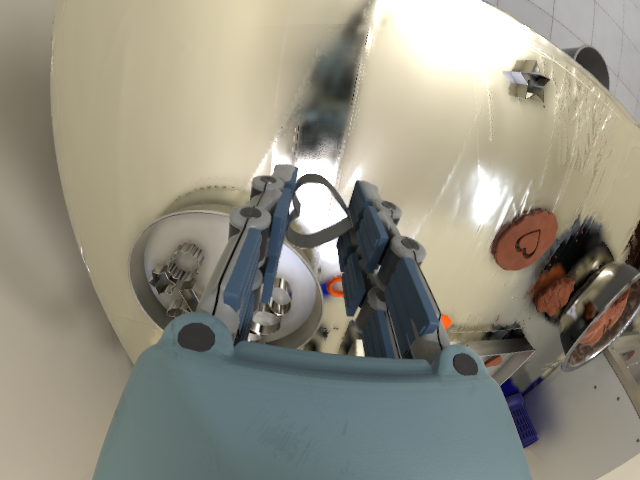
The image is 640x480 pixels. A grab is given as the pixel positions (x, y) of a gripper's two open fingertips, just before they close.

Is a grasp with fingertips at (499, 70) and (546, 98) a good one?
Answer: Yes

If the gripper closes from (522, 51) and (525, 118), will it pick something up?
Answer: No

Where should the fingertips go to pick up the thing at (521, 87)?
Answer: [[506, 55], [542, 111]]

